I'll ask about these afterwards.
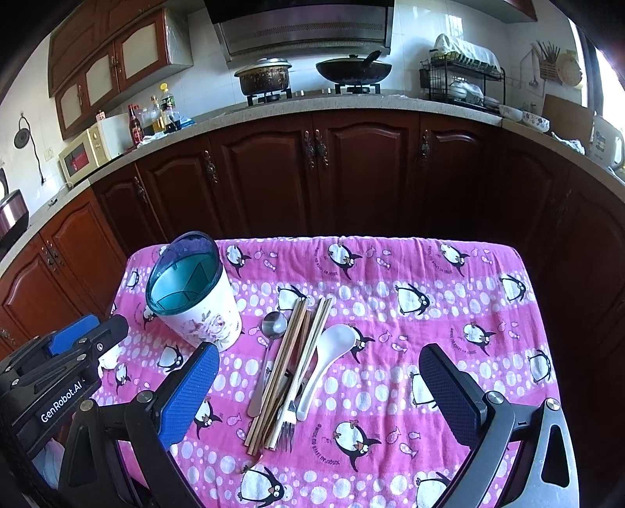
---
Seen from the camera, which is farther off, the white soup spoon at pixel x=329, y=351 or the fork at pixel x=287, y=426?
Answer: The white soup spoon
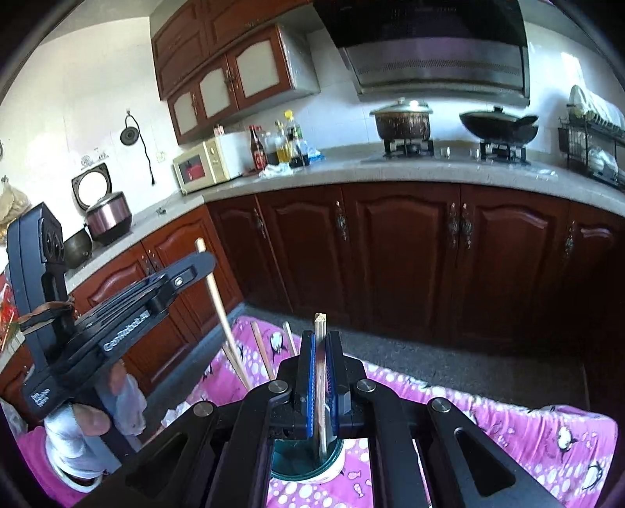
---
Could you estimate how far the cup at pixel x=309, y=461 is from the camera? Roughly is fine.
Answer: 9 inches
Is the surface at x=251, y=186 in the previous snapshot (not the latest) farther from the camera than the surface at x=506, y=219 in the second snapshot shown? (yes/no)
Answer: Yes
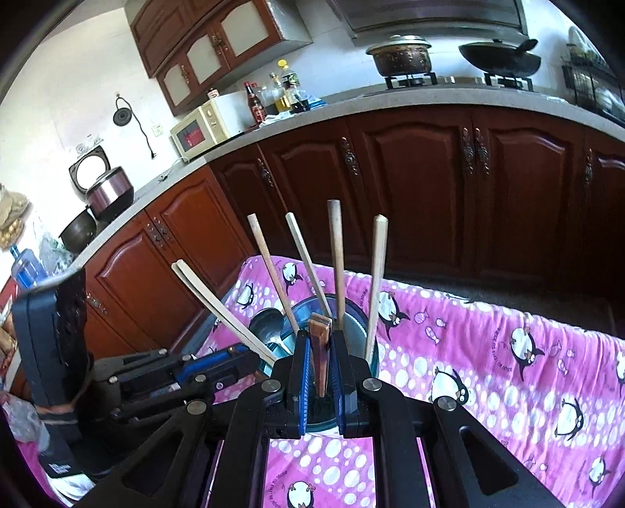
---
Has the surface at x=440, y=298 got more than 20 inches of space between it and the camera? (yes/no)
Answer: No
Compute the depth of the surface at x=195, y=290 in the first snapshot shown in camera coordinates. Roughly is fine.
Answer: 12 inches
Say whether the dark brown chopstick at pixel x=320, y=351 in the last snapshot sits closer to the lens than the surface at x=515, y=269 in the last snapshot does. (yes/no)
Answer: Yes
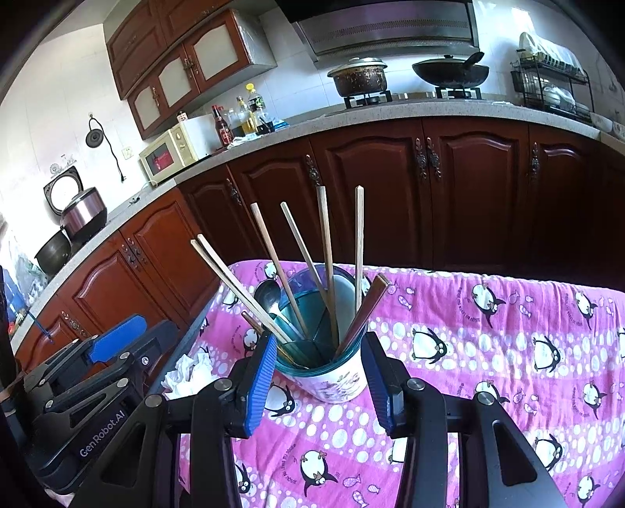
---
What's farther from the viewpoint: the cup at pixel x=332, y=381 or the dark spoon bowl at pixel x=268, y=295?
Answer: The dark spoon bowl
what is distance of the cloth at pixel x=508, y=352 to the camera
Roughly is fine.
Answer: 9 inches
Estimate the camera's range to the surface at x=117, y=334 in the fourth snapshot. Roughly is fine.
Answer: 5 inches
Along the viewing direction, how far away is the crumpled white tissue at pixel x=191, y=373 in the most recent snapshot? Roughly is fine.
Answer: 13 inches
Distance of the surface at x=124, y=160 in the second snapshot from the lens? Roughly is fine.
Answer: 41 inches
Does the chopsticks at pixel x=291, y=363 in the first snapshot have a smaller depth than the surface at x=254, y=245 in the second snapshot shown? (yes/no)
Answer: Yes
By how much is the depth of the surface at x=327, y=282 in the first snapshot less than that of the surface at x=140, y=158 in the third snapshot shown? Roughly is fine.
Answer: 29 inches
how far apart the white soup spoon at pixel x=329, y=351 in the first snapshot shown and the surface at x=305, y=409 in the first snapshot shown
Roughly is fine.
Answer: 3 inches
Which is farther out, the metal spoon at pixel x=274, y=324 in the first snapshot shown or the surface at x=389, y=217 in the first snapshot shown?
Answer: The surface at x=389, y=217 in the first snapshot shown
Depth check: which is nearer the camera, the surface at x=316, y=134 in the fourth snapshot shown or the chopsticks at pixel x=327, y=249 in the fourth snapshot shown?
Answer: The chopsticks at pixel x=327, y=249 in the fourth snapshot shown
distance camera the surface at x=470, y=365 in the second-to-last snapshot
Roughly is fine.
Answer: 9 inches
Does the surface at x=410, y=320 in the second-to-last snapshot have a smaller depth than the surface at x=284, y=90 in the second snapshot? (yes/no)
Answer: Yes
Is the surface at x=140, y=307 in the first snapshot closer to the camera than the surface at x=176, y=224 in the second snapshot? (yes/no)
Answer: Yes
